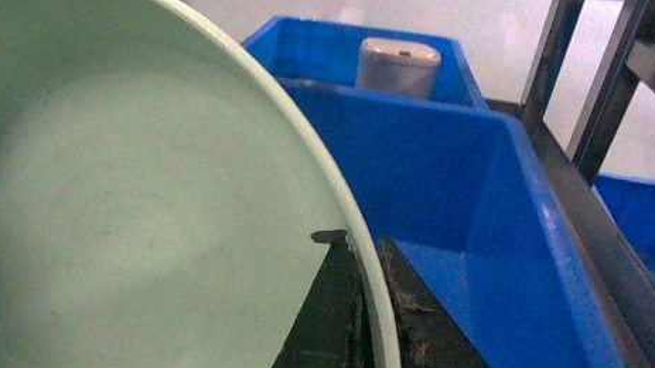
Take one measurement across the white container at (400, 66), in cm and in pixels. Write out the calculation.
Physical size ≈ 12.7 cm
Endpoints: (359, 59), (438, 74)
Size in the image = √((438 − 359)² + (74 − 59)²) = 80 px
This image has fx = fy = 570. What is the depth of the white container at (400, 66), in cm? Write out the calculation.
Depth = focal length × physical size / size in the image = 570 × 12.7 / 80 = 90.5 cm
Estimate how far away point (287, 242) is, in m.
0.11
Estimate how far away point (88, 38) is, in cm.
10.1
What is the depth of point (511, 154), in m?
0.51
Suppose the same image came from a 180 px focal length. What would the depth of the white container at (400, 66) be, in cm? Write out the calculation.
Depth = focal length × physical size / size in the image = 180 × 12.7 / 80 = 28.6 cm
